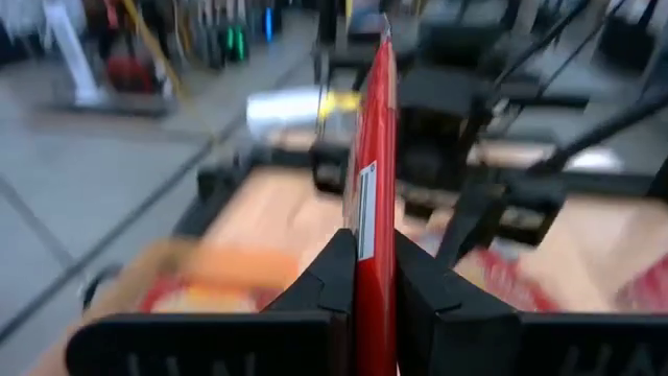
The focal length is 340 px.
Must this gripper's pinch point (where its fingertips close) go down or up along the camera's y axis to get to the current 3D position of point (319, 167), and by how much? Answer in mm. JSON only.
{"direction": "up", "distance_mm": 39}

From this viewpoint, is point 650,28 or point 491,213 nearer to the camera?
point 491,213

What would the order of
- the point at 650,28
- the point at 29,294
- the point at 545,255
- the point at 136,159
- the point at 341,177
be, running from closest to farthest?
the point at 341,177, the point at 545,255, the point at 29,294, the point at 136,159, the point at 650,28

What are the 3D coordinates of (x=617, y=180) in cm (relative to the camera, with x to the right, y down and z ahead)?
(49.1, -2.0, 58.4)

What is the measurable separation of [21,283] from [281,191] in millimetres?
1719

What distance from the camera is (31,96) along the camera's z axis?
3735mm

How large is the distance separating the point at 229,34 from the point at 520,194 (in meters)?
5.000

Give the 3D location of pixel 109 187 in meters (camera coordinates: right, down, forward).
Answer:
(-1.518, -0.026, 2.233)

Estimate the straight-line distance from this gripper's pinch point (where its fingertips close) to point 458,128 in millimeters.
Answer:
147

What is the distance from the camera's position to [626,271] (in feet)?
1.426

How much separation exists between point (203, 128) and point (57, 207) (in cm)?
126.9

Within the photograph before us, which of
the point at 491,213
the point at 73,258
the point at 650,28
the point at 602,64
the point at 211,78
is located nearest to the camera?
the point at 491,213

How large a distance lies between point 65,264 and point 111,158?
1.178m

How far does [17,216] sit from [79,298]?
0.947m

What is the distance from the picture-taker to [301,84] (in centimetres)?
404.3

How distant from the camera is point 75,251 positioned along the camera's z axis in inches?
68.08

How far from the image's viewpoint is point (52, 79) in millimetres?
4236

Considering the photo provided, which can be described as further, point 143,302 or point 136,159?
point 136,159

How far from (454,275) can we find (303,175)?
1.902ft

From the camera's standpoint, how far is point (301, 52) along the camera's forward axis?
203.03 inches

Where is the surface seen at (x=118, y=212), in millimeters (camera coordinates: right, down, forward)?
(-1303, 126, 2001)

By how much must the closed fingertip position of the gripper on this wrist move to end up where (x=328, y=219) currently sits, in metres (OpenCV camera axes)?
(-0.024, 0.026, 0.424)

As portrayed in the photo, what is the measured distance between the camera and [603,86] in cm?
85.6

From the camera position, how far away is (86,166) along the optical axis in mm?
2464

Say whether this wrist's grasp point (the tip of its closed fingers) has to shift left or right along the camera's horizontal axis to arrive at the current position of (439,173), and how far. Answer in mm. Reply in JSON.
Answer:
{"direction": "right", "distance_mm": 64}

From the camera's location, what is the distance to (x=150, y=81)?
3.569m

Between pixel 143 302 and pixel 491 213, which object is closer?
pixel 491 213
